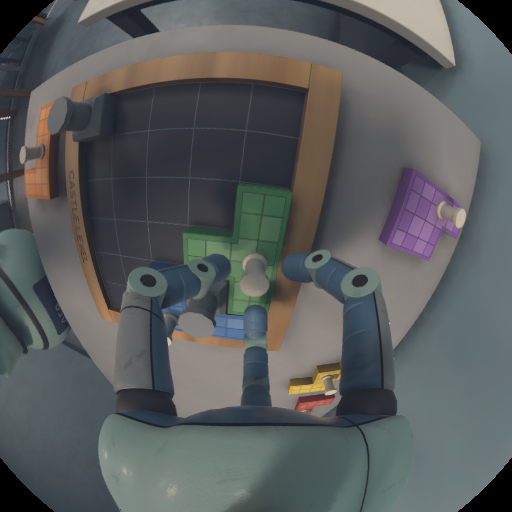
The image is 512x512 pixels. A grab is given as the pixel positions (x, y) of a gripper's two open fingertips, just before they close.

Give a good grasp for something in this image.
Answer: [[439, 229], [450, 192]]

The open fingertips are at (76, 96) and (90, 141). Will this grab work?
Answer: Yes

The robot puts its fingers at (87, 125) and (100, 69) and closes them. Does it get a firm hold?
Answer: No

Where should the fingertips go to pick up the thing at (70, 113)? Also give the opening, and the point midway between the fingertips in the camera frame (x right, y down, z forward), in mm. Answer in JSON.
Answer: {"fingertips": [[80, 146], [90, 88]], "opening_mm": 52, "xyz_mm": [-141, -115, 87]}

